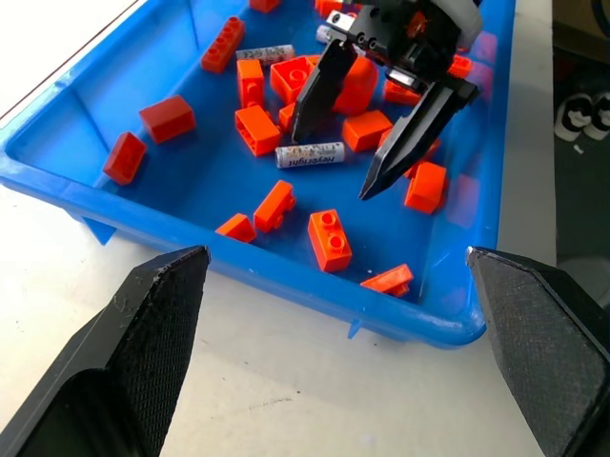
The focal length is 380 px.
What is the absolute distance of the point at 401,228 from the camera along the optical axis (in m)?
0.227

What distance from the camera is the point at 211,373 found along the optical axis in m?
0.178

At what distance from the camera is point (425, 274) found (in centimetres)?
21.4

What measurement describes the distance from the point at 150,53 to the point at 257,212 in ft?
0.405

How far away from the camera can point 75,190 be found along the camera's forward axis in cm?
15.5

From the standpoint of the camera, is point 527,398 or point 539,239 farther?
point 539,239

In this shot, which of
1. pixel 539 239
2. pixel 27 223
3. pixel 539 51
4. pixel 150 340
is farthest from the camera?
pixel 539 51

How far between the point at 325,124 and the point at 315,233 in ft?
0.321

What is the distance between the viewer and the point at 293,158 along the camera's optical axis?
233 mm

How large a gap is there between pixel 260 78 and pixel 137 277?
19.9 centimetres

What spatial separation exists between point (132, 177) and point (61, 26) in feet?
0.543

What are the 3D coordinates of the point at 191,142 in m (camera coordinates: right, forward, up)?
(-0.073, 0.242, 0.057)

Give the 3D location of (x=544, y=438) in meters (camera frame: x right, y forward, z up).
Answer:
(0.043, 0.067, -0.037)

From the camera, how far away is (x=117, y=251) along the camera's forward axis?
7.93 inches

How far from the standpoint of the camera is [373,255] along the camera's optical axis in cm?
21.7

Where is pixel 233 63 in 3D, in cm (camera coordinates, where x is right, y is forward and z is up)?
(-5.4, 28.5, 12.8)

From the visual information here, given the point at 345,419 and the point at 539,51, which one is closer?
the point at 345,419

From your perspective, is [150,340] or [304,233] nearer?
[150,340]

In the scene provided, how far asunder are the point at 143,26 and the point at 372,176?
16.0cm

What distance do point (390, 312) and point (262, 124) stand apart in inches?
5.83

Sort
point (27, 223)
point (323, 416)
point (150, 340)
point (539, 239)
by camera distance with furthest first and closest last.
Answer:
1. point (539, 239)
2. point (27, 223)
3. point (323, 416)
4. point (150, 340)

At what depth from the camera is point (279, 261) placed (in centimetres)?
15.2

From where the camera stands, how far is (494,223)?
17.2cm
